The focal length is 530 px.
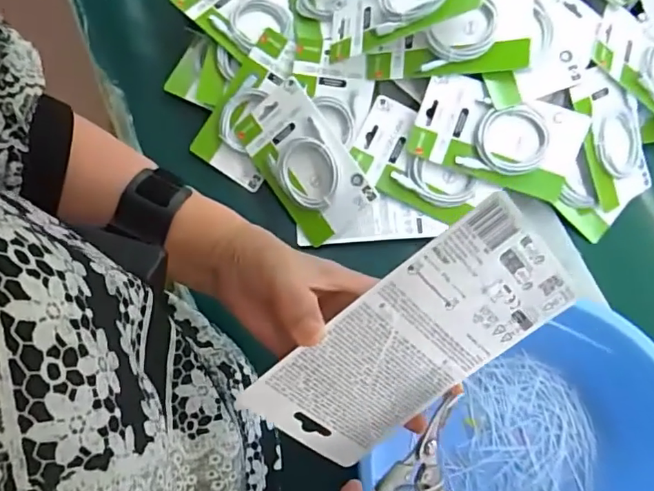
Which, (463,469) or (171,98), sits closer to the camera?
(463,469)

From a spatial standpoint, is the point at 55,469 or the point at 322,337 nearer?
the point at 55,469

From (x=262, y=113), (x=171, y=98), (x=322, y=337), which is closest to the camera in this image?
(x=322, y=337)

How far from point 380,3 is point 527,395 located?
0.472 m

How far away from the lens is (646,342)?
503 millimetres

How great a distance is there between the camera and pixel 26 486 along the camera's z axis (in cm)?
16.8

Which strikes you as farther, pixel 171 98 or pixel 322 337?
pixel 171 98

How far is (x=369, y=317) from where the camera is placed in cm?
28.3

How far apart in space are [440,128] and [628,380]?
0.343 metres

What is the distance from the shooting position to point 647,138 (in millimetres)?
695

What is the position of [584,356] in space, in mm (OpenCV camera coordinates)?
(286, 123, 589)

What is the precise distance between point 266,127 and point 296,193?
91 millimetres

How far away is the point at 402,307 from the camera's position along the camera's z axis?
28.3 cm

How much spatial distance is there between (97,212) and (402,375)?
21.5 cm

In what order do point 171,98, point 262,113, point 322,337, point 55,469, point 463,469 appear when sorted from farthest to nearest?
point 171,98 → point 262,113 → point 463,469 → point 322,337 → point 55,469

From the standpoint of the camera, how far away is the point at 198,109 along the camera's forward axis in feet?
2.328

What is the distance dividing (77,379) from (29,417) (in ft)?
0.064

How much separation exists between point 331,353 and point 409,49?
451 millimetres

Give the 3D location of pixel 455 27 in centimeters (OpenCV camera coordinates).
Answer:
(14.4, -24.4, 59.6)

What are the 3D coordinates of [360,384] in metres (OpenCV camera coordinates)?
(0.020, 0.080, 0.307)

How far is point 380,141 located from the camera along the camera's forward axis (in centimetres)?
63.6

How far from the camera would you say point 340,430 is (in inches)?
12.77

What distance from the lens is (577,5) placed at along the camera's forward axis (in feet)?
2.044
